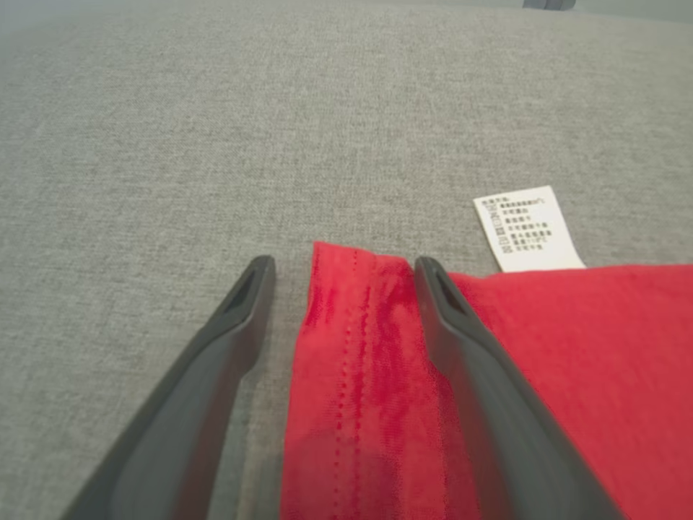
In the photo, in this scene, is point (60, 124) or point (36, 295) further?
point (60, 124)

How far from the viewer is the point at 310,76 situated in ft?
0.53

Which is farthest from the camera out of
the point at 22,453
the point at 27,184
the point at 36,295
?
the point at 27,184

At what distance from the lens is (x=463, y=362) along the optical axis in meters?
0.07

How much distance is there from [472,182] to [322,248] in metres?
0.06

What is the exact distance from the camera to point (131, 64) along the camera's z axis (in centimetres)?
17.4

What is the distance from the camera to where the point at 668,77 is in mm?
163

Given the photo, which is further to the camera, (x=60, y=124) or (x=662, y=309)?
(x=60, y=124)

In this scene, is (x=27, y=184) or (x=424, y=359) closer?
(x=424, y=359)

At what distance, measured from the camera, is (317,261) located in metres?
0.11

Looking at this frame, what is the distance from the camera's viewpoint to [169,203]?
0.407 feet

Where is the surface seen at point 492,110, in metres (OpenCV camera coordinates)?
(0.061, -0.063, 0.146)

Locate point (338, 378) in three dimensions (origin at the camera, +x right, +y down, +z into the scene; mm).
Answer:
(-2, 30, 90)

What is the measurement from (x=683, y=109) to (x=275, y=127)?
176 millimetres

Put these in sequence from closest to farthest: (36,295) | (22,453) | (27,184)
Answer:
(22,453), (36,295), (27,184)

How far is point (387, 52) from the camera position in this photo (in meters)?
0.17

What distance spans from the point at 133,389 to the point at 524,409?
0.09 m

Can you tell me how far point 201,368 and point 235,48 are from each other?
0.572 ft

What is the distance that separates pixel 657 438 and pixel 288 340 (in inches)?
3.64

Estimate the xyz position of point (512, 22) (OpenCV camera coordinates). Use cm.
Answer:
(9.4, -13.4, 19.4)

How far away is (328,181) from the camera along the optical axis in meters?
0.13

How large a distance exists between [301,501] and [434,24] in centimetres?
22.2

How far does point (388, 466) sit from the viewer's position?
81mm
